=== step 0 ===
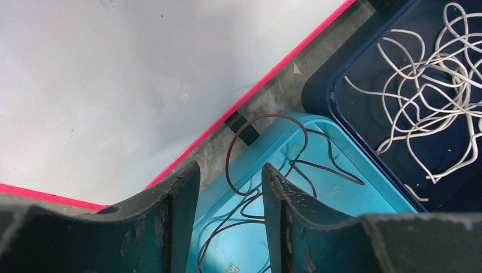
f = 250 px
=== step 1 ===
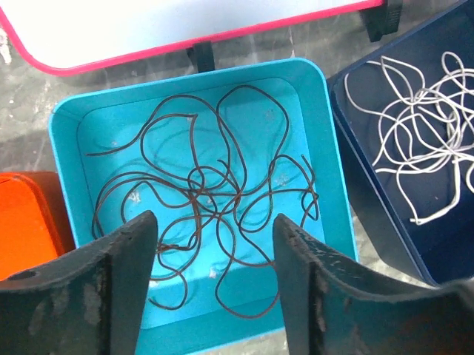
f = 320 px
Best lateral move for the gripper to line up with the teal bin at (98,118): left.
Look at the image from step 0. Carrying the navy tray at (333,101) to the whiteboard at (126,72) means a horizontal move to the left in the frame.
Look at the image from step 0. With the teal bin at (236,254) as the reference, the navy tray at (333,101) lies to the right in the picture.
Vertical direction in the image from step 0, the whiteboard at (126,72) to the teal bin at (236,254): down.
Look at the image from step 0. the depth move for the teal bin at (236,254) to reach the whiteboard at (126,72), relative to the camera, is closer
